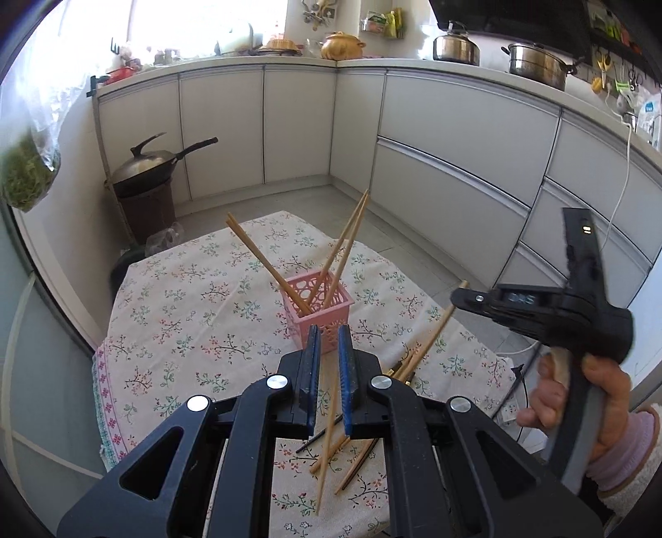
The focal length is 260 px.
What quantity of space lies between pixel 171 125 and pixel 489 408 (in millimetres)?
1401

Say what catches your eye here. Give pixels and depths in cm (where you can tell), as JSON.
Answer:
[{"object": "lidded steel wok", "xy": [145, 164], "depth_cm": 68.6}, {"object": "floral cloth", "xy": [186, 331], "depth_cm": 37.0}, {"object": "small pink plastic lattice basket", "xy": [317, 318]}]

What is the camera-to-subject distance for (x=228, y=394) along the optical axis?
30.0cm

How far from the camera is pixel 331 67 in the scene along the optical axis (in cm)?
102.3

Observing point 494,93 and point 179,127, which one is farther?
point 179,127

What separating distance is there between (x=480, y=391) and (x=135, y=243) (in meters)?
1.241

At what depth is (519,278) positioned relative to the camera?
2.148 ft

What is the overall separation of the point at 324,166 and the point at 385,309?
3.988 ft

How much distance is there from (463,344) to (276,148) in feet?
4.071

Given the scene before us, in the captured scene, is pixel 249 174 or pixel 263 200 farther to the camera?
pixel 263 200

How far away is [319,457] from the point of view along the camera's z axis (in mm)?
248

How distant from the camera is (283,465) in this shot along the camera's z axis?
23.6cm

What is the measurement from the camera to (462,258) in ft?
2.798

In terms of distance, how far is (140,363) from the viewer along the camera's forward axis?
1.006ft

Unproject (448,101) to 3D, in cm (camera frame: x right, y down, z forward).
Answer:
(39.8, -57.5, 66.1)

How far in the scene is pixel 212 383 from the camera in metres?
0.309

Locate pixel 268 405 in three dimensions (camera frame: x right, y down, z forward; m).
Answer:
(-0.019, 0.041, 0.068)

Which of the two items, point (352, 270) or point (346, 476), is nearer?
point (346, 476)
